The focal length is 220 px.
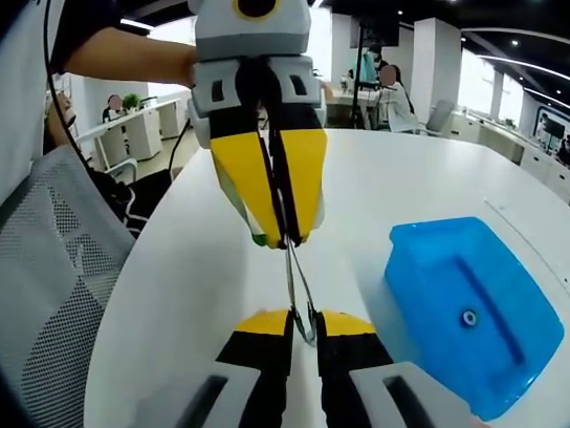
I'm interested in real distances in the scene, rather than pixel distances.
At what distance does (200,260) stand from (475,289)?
282 millimetres

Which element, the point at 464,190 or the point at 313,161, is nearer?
the point at 313,161

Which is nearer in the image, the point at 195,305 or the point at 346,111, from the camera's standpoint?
the point at 195,305

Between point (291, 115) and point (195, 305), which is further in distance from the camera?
point (195, 305)

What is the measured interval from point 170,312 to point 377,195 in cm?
30.2

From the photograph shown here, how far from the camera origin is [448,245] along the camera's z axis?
18.1 centimetres

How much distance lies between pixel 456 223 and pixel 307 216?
0.179 meters

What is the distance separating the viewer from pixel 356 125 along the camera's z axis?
2056 mm

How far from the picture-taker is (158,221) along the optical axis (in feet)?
0.876

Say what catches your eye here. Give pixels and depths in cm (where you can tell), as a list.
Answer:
- blue container (432, 270): 18.2 cm
- grey mesh chair (33, 270)

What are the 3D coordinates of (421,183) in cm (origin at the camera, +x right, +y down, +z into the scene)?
(24.6, -5.6, 34.4)

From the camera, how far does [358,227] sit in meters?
0.250

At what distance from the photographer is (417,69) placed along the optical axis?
291.8cm

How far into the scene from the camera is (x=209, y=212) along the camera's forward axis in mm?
282

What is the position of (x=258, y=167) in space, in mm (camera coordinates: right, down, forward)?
(-11, -18, 85)

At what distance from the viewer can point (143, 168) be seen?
2447 millimetres

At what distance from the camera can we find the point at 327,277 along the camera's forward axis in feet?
0.629

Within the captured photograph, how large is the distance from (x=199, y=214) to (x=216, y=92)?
0.202 m
